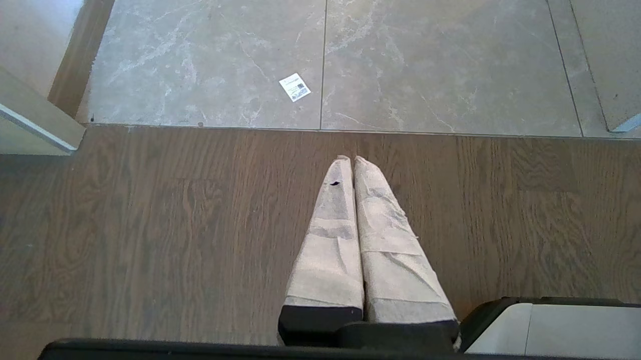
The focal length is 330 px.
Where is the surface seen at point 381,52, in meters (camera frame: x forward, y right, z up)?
(0.863, 0.167, 0.354)

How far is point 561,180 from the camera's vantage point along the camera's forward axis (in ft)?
2.395

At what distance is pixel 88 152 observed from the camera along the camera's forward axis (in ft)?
2.531

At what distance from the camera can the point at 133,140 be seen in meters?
0.781

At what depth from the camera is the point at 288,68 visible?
0.852 meters

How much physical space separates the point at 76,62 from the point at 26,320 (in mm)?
603

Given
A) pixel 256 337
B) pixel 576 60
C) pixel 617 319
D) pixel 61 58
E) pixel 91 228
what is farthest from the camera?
pixel 576 60

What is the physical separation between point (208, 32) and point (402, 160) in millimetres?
639

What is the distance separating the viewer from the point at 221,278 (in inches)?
26.40

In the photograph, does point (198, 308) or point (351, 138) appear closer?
point (198, 308)

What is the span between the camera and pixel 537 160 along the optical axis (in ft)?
2.450

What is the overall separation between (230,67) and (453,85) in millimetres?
580

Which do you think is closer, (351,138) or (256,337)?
(256,337)

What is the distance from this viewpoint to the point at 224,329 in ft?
2.094

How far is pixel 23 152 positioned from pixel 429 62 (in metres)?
1.022

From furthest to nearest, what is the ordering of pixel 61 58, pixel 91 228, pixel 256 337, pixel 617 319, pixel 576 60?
pixel 576 60, pixel 61 58, pixel 91 228, pixel 256 337, pixel 617 319

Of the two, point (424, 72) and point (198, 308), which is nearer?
point (198, 308)

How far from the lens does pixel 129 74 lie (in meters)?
0.850

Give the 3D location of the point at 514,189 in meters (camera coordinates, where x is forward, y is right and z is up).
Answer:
(0.726, 0.441, -0.010)

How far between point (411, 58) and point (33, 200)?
0.975 metres

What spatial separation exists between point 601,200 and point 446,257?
37.9cm

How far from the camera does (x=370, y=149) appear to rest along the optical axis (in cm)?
76.8

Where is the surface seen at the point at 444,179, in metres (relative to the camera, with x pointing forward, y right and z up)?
(0.739, 0.287, 0.014)
